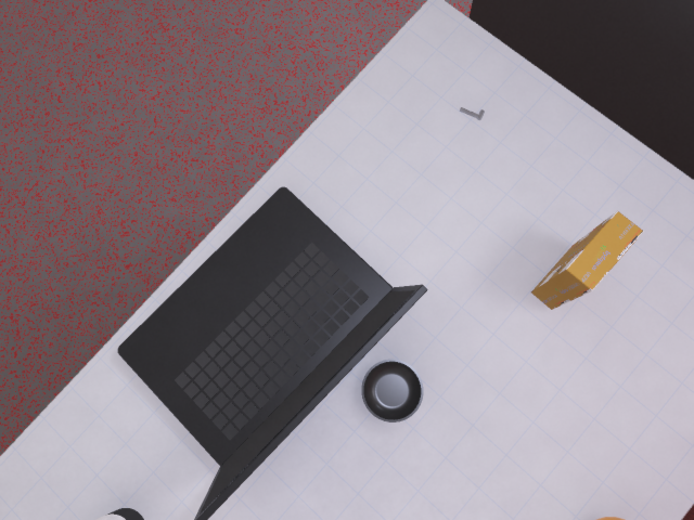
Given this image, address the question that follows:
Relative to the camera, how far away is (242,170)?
1.727m

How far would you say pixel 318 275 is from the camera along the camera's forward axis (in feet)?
2.682

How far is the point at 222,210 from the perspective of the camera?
5.598 ft

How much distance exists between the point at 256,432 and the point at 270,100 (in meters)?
1.238

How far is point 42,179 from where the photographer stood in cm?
176.8

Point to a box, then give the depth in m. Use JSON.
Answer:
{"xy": [588, 261], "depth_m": 0.641}

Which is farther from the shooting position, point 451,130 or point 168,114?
point 168,114

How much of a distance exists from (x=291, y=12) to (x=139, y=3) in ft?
1.585

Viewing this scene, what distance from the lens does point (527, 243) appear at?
81.8 centimetres

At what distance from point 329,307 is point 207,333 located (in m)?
0.170

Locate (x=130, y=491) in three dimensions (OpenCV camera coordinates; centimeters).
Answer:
(-28.6, 30.6, 79.0)

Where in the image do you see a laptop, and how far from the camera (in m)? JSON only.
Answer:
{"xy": [262, 336], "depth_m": 0.806}

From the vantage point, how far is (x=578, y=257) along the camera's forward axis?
64.2 cm

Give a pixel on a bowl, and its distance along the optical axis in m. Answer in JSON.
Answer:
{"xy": [392, 390], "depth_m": 0.788}

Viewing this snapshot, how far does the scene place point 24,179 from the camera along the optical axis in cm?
177.2

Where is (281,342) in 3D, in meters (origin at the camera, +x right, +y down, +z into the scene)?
(-0.088, 0.112, 0.802)

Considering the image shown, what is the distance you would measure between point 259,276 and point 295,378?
0.148m

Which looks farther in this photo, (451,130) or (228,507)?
(451,130)

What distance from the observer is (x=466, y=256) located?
82.1 centimetres

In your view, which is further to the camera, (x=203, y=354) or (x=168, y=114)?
(x=168, y=114)
